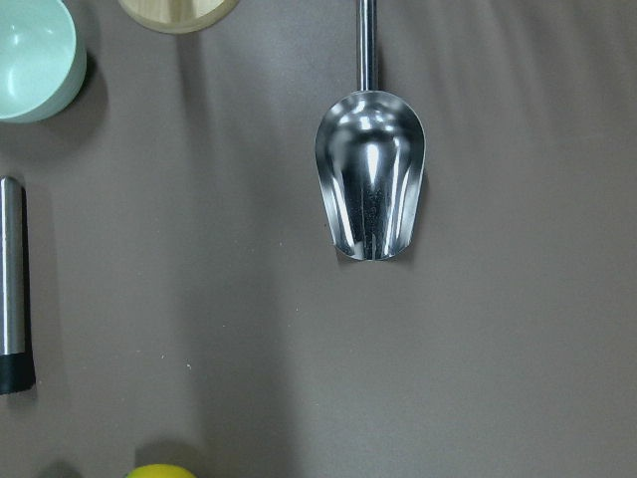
1. Depth reading at the spot at pixel (608,20) in mm? Digits only.
435
2. From the camera, how far is the spot at pixel (225,216) in mm? Digits only.
445
3. Tell me how far into the scene the spot at pixel (102,340) sits, measured from the camera. Give it in mm. Digits only.
441
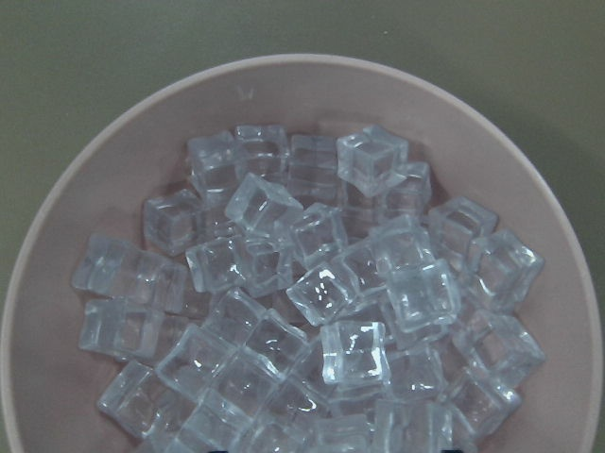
4. Depth reading at the spot at pixel (268,83) in mm? Digits only.
169
5. From the camera, how far is the spot at pixel (604,108) in mm? Digits only.
275
6. Tell me how far into the scene the spot at pixel (50,269) sits, measured from the camera. Give it in mm. Digits only.
154
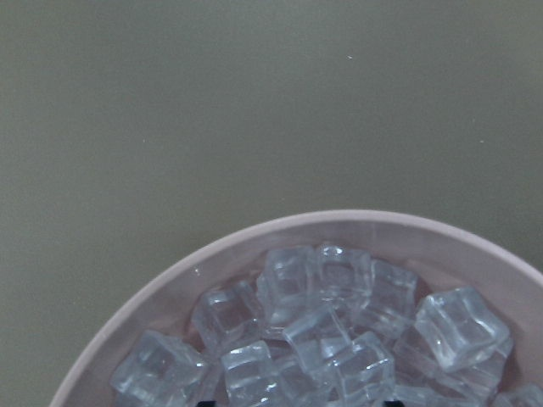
7. Depth reading at the spot at pixel (26,315) in mm? Digits only.
206
8. From the camera, how far is the spot at pixel (198,337) in mm? Digits only.
159
9. Tell me how far into the scene the spot at pixel (165,200) sits, measured from the camera. Give it in mm. Digits only.
218
